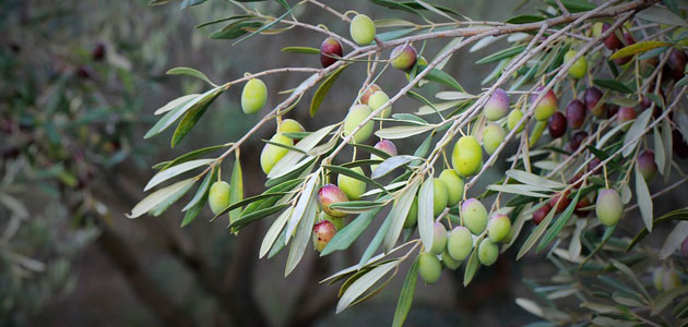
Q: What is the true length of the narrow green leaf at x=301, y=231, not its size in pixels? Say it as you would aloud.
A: six centimetres
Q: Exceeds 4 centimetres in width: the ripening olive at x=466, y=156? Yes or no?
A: no
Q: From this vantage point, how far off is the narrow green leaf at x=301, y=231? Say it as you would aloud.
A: fifty-two centimetres
